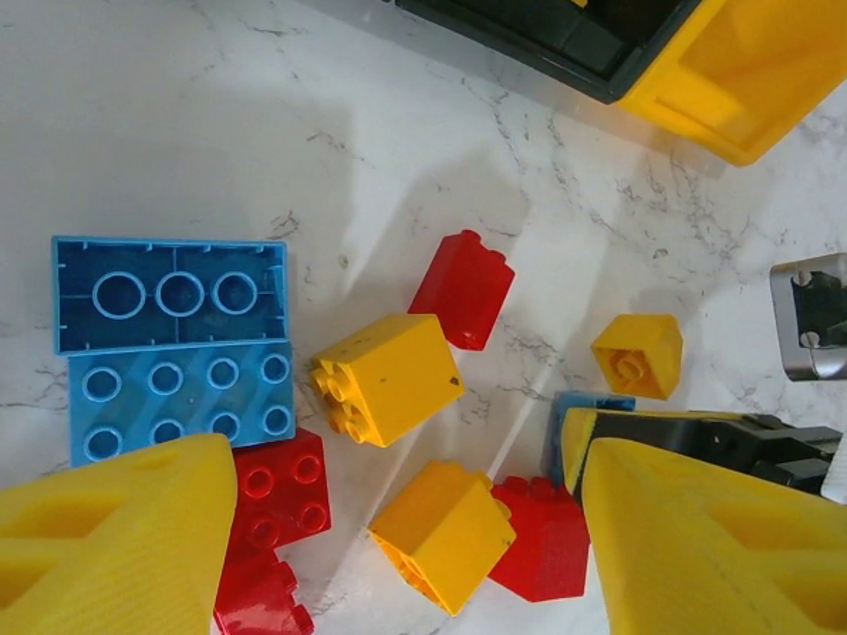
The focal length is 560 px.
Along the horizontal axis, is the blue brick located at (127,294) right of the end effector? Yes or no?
no
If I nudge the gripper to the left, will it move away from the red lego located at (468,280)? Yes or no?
yes
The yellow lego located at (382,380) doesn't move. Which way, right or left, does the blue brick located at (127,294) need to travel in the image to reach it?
right
